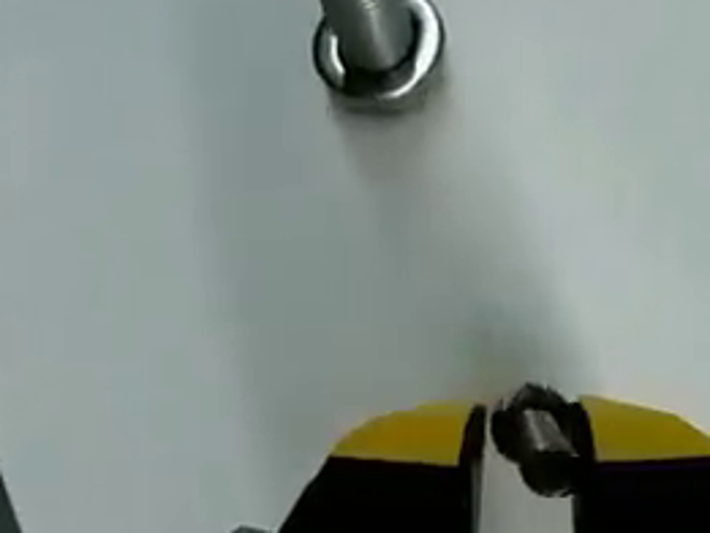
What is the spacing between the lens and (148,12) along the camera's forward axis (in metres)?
0.188

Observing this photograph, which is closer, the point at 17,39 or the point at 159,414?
the point at 159,414

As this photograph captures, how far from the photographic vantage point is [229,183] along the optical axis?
6.66 inches

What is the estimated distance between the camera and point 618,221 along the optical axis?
14.3cm

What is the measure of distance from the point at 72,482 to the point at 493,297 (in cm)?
15.2

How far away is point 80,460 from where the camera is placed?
0.169 metres

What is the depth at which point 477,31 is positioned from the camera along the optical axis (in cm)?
15.9

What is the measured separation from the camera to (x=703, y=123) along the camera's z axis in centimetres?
14.0

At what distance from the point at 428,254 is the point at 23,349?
0.146 metres

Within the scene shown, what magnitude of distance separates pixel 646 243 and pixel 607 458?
7.8 cm

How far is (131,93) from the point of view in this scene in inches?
7.21

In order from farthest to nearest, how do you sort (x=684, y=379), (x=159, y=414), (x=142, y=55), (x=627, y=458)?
(x=142, y=55) → (x=159, y=414) → (x=684, y=379) → (x=627, y=458)

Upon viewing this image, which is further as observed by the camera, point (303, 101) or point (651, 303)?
point (303, 101)

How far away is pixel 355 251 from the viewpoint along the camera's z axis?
0.518ft

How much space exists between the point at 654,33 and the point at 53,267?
21.2 centimetres

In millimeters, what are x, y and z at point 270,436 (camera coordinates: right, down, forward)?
(-25, 48, 156)

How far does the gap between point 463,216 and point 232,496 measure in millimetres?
105

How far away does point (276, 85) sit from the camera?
17.1cm

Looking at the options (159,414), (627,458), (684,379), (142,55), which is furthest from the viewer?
(142,55)

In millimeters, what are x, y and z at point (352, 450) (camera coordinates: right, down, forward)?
(-2, 31, 95)

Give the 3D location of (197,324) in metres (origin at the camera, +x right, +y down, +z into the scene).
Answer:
(-0.047, 0.018, 0.165)

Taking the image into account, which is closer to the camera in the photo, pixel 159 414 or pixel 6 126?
pixel 159 414

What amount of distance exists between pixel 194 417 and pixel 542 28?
15.6 centimetres
